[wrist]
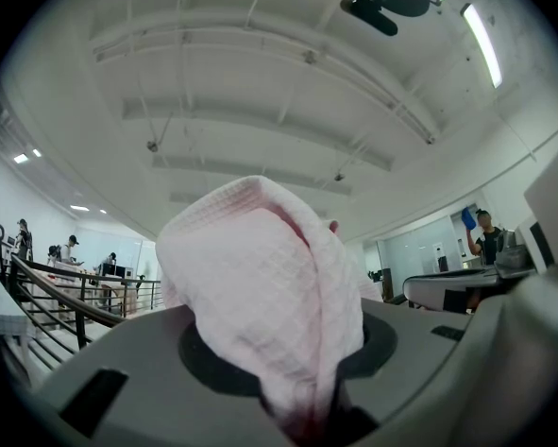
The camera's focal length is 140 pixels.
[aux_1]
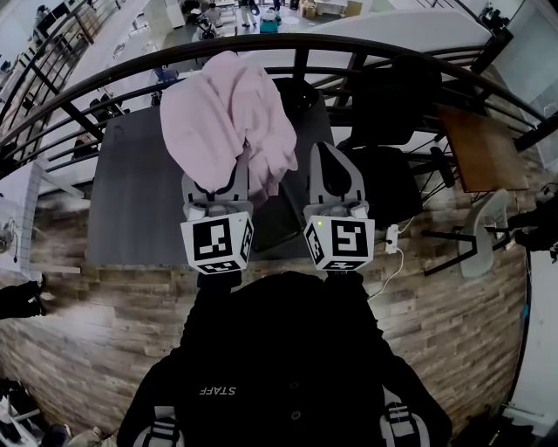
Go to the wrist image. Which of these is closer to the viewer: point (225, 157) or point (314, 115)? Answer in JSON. {"answer": "point (314, 115)"}
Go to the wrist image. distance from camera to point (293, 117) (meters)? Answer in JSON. {"answer_m": 1.95}
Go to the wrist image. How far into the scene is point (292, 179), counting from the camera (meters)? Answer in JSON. {"answer_m": 3.54}
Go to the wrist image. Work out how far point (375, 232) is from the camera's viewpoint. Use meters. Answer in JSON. {"answer_m": 3.40}
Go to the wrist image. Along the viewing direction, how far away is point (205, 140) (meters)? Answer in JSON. {"answer_m": 2.34}
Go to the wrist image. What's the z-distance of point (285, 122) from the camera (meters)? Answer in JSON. {"answer_m": 2.06}
